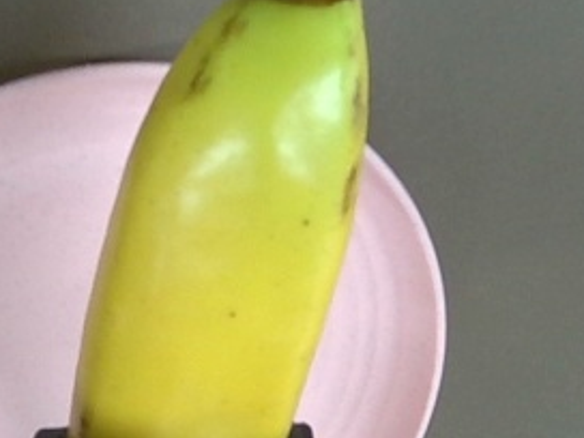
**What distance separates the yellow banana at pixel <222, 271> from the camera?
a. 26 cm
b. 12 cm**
b. 12 cm

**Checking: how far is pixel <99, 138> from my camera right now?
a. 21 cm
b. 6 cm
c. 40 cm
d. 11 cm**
a. 21 cm

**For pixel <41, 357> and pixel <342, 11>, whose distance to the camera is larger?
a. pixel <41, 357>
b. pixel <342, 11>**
a. pixel <41, 357>

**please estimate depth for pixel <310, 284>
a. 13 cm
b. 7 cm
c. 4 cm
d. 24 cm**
a. 13 cm

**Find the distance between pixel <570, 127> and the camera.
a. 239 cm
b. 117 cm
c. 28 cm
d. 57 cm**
c. 28 cm

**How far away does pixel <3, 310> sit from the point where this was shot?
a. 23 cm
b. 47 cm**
a. 23 cm

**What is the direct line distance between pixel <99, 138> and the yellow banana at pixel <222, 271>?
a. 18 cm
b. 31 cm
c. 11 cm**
c. 11 cm

